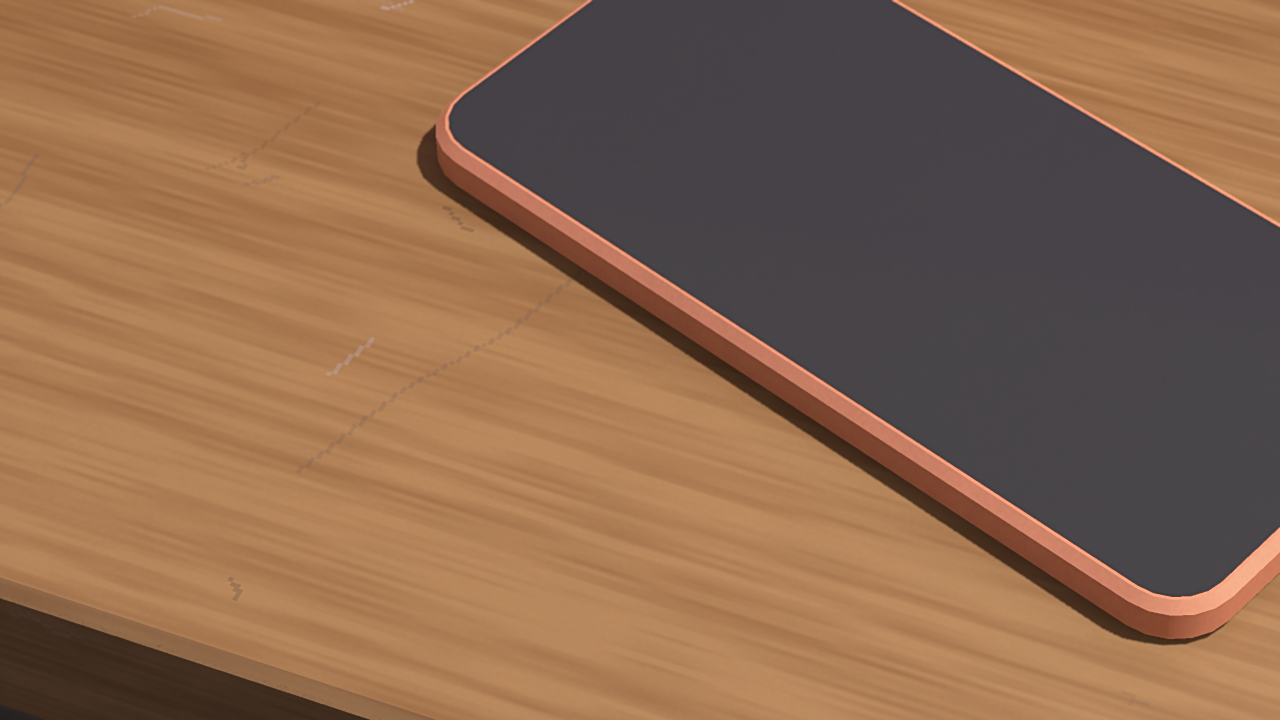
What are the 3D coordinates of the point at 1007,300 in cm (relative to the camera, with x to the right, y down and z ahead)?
(5.3, -0.9, 58.9)

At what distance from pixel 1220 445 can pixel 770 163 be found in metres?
0.084

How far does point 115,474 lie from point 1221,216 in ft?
0.545

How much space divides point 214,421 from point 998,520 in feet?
0.375

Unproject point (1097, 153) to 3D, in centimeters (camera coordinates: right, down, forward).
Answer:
(6.9, -3.1, 61.0)

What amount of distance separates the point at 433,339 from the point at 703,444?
45mm

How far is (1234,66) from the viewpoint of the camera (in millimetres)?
634

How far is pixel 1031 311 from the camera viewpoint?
588mm

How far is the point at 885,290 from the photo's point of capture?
59.1 cm

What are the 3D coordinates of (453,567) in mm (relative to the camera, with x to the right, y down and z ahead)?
(-26, 29, 568)

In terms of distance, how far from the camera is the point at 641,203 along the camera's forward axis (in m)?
0.604

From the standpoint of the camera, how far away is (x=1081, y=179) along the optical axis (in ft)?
1.988

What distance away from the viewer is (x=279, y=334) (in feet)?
1.965

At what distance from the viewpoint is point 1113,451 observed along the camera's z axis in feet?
1.867

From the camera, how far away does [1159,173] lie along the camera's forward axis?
0.606m

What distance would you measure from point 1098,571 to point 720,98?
10.7 cm

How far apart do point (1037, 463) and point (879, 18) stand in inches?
3.71

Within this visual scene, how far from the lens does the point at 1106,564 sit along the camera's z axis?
55.5cm
